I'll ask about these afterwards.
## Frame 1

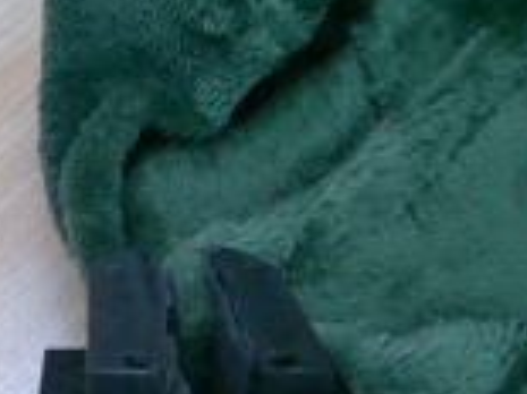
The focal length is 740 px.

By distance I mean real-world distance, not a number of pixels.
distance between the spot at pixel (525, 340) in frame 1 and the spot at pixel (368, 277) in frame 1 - 2.0 cm
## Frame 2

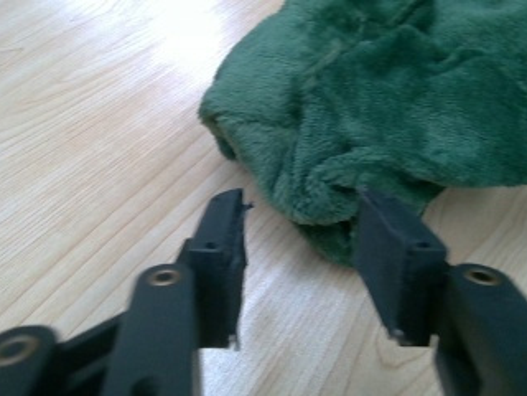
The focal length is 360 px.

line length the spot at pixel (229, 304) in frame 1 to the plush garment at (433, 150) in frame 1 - 4.8 cm
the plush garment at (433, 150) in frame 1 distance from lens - 11.9 cm
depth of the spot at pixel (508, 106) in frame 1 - 12.9 cm
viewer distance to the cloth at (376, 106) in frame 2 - 12.6 cm
